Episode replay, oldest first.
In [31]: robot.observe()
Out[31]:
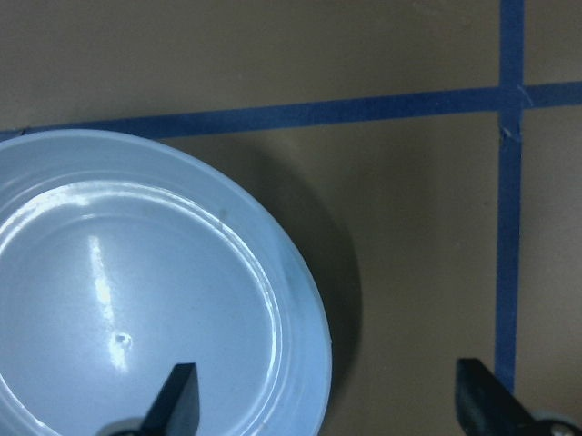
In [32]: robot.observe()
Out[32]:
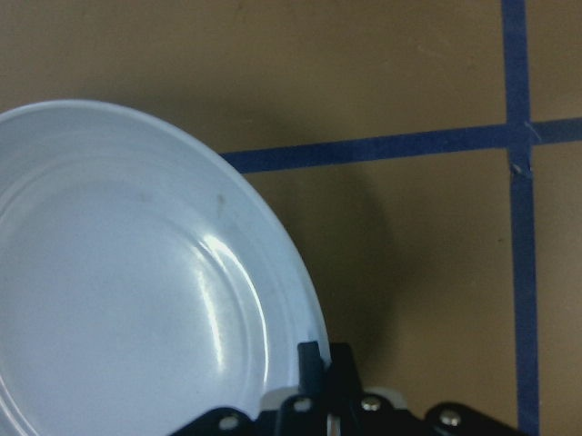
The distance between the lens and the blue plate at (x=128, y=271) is 19 centimeters.
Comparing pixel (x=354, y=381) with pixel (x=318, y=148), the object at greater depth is pixel (x=318, y=148).
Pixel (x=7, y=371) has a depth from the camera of 20 centimeters.
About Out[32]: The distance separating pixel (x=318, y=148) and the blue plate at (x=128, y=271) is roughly 10 centimeters.
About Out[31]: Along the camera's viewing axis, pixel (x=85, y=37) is 18 centimeters out.
